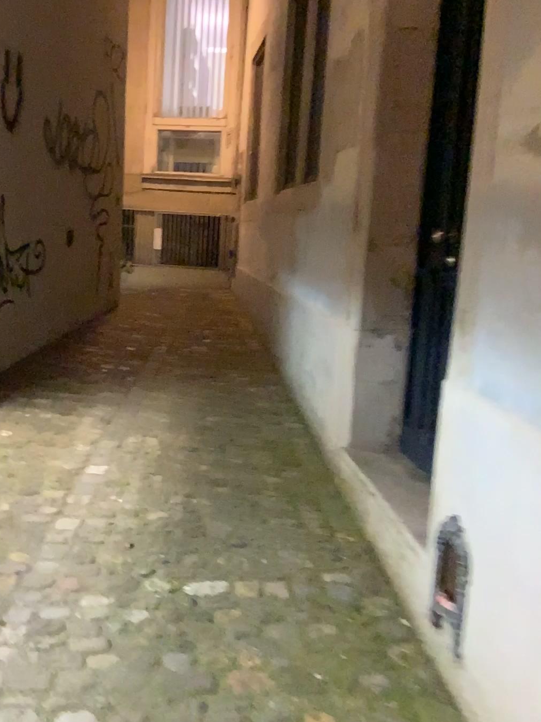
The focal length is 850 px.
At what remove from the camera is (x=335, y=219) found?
161 inches

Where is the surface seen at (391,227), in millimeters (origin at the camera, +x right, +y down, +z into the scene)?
(450, -500, 3188)

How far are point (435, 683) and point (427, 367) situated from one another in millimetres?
1342

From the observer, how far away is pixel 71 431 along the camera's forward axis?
3.86 m

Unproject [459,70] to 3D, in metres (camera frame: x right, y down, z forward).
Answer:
(0.69, -1.05, 3.11)

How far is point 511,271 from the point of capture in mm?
1943

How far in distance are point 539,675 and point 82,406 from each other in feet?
9.71

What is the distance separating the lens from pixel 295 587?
8.45 feet

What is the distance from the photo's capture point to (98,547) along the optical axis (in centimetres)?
275

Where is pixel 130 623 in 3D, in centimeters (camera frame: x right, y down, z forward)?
(-38, 72, 232)

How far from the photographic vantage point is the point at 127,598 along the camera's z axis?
2.44 meters

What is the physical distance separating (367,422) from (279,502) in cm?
47

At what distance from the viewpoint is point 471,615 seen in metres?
2.09

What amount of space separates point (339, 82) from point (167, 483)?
95.7 inches

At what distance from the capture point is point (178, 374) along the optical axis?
4.97 meters

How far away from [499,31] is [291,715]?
168cm

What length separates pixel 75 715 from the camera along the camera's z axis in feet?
6.32

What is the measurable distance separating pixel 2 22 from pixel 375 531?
3232 millimetres
